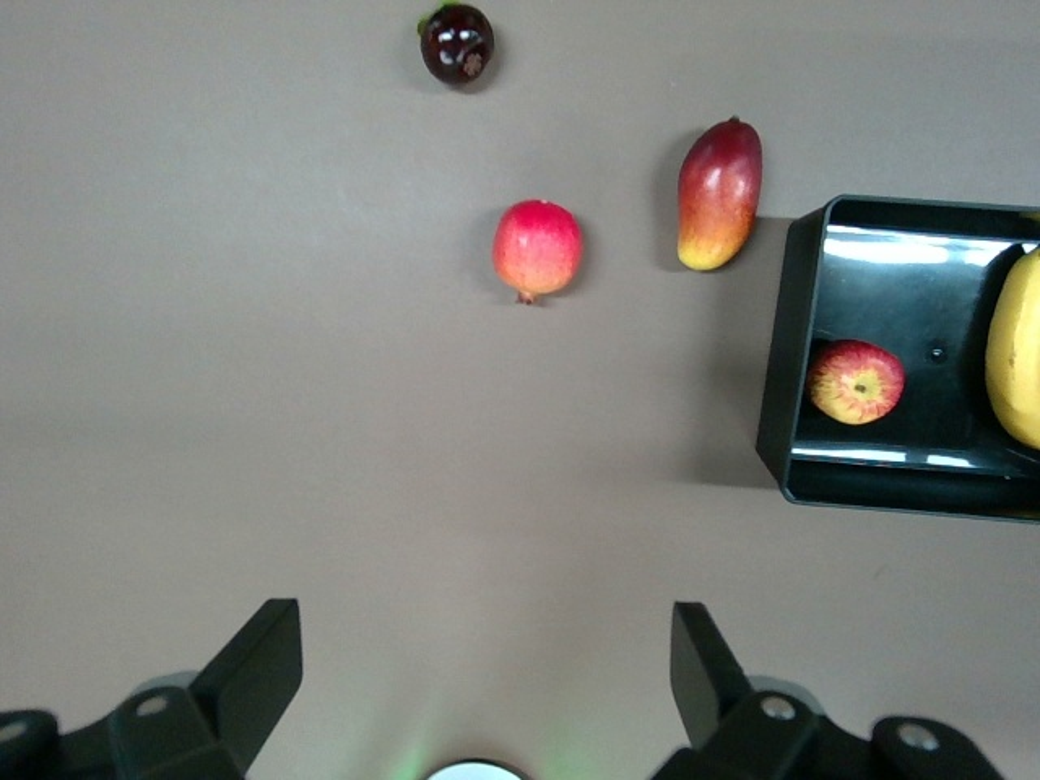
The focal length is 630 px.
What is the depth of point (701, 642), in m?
0.129
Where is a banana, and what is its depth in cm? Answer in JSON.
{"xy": [1014, 350], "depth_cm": 53.6}
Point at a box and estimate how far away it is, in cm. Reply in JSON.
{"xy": [788, 398], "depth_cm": 51.2}
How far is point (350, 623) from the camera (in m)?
0.665
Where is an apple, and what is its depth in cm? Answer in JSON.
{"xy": [857, 381], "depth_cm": 51.6}
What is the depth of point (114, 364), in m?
0.621
